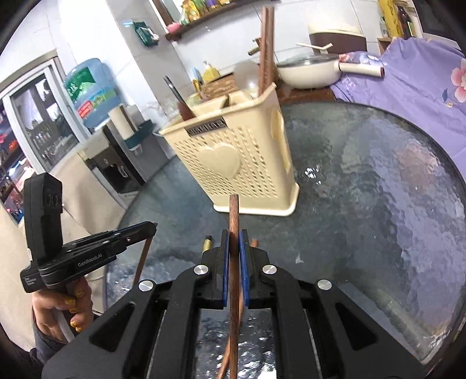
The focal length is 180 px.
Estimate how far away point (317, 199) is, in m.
0.232
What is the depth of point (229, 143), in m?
0.182
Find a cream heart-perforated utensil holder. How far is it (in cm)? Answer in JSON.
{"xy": [233, 147], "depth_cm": 18.3}
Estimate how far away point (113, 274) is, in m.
0.275
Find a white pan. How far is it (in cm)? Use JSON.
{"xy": [309, 71], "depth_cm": 50.9}
